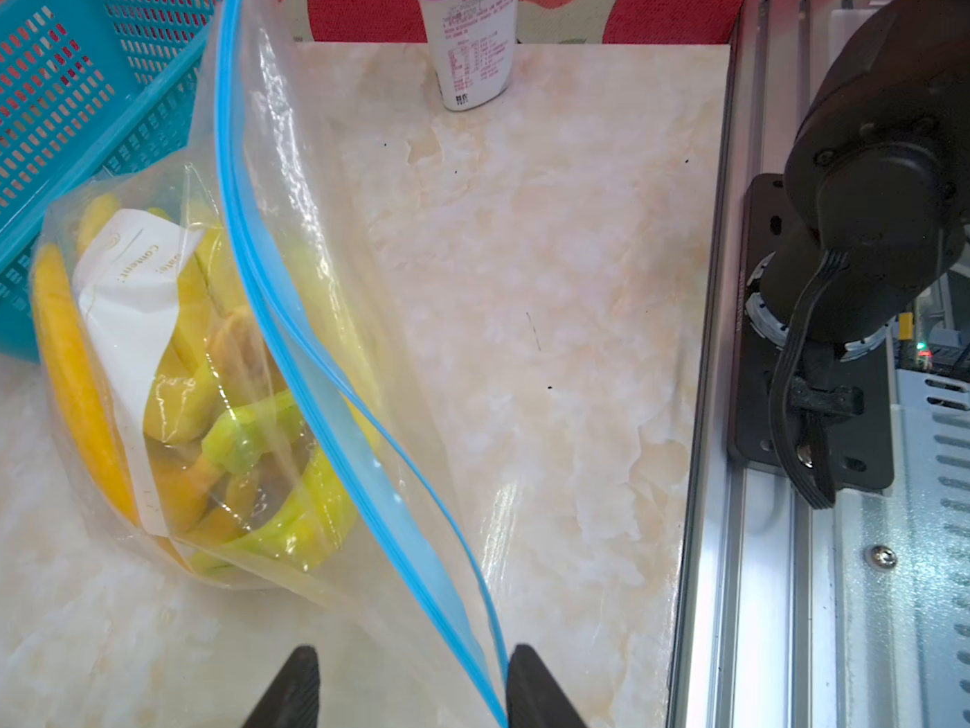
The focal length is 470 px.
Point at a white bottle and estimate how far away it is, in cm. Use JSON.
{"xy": [469, 55], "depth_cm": 36.9}
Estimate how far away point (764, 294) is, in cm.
26.6
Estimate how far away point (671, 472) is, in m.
0.26
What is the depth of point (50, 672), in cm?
26.9
